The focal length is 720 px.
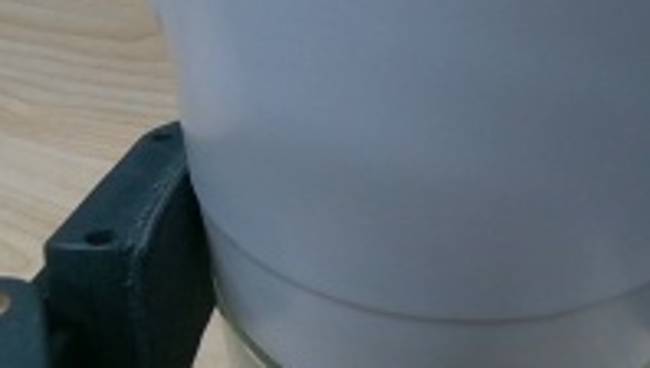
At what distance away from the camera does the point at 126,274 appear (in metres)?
0.07

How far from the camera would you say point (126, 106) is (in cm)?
36.5

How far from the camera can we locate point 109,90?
377 mm

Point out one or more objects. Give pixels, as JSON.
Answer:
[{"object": "white-lidded glass jar", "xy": [471, 129]}]

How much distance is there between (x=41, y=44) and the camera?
424 mm

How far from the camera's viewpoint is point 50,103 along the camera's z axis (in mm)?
371

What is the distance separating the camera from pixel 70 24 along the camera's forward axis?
442 mm

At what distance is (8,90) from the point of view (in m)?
0.38

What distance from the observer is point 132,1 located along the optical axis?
1.516ft
